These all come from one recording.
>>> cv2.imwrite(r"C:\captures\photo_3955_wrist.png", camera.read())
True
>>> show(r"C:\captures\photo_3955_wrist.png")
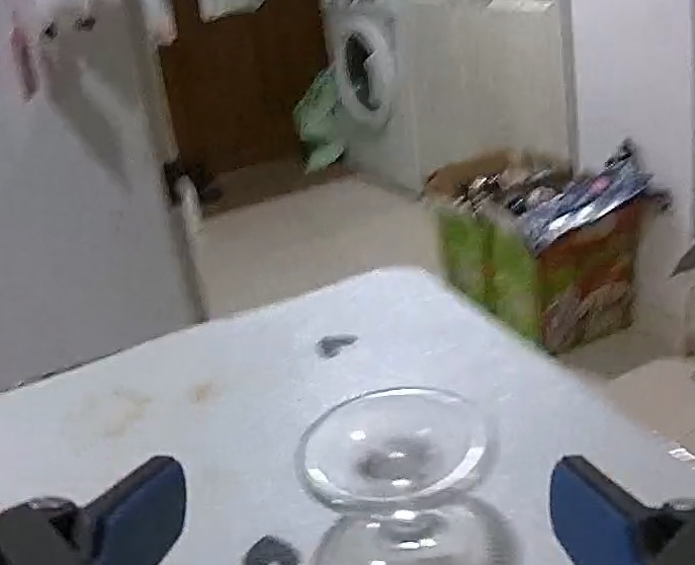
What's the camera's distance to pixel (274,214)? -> around 2.81 m
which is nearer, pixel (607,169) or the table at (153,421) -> the table at (153,421)
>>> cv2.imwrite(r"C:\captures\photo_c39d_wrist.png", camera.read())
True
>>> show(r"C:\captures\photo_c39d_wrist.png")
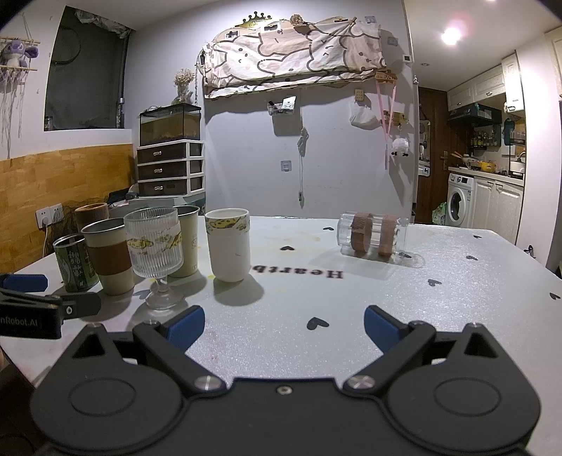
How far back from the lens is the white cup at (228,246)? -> around 0.34 m
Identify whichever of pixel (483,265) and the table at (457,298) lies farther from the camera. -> pixel (483,265)
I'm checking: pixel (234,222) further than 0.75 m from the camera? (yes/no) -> no
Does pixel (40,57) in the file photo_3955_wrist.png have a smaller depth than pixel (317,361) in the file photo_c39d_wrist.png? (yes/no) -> no
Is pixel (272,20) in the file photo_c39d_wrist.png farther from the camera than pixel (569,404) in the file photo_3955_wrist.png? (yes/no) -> yes
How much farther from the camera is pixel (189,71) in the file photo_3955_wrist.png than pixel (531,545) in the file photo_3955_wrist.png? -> around 2.71 m
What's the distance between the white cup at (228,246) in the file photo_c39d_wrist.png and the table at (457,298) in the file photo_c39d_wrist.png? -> around 0.32 m
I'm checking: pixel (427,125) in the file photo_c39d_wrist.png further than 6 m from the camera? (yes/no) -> no
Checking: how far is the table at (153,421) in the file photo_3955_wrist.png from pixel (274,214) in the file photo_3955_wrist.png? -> around 2.40 m
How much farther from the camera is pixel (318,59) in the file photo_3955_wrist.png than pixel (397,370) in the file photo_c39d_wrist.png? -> 3.13 m
